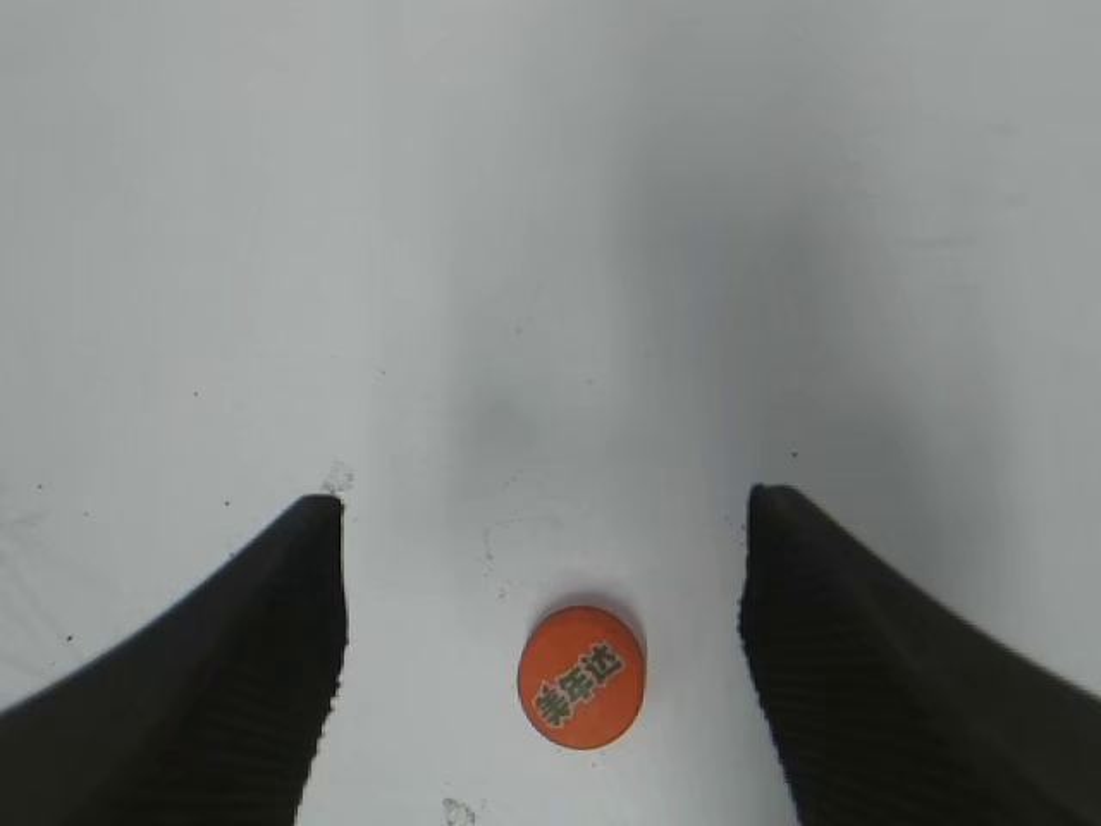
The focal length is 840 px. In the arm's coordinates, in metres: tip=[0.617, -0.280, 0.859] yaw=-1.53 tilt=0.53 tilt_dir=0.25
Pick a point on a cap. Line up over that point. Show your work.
Cap: pixel (584, 673)
Where the gripper would land: (579, 521)
Offset right in the picture: about 0.002 m
Offset up in the picture: about -0.030 m
Picture right, in the arm's axes = (cos(yaw), sin(yaw)) = (cos(-1.53), sin(-1.53)) = (0.041, -0.999)
Picture up, in the arm's axes = (-sin(yaw), cos(yaw)) = (0.999, 0.041)
Move = offset right * picture right + offset up * picture up = 0.002 * (0.041, -0.999) + (-0.030) * (0.999, 0.041) = (-0.030, -0.003) m
New position = tip + move = (0.617, -0.280) + (-0.030, -0.003) = (0.587, -0.283) m
Length of the move = sqrt((-0.030)^2 + (-0.003)^2) = 0.030 m
Lined up already (within 0.02 m)? 0.030 >= 0.02, so no
